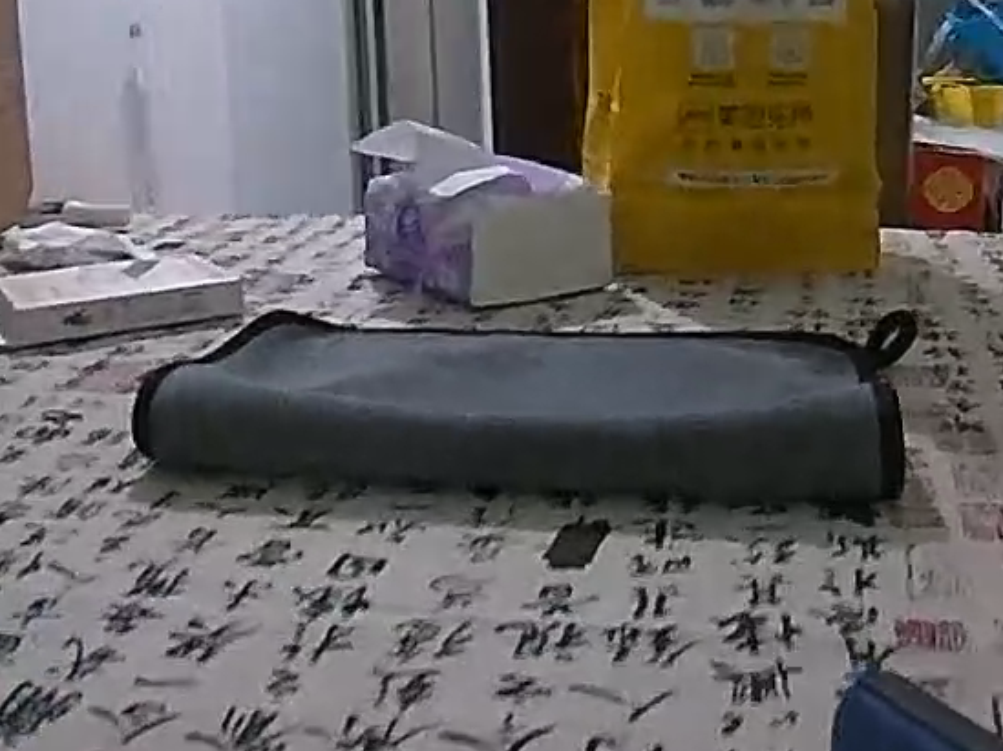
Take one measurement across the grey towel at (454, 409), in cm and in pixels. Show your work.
Actual span ≈ 28.2 cm
Endpoints: (134, 409), (896, 409)
Span in the image = 896 - 134 = 762 px
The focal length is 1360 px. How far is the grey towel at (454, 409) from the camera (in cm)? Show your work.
Depth = focal length · actual span / span in the image = 1360 · 28.2 / 762 = 50.3 cm
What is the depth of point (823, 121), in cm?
76.5
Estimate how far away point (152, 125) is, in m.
3.208
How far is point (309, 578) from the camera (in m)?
0.429
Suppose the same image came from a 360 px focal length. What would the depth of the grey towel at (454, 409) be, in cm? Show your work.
Depth = focal length · actual span / span in the image = 360 · 28.2 / 762 = 13.3 cm
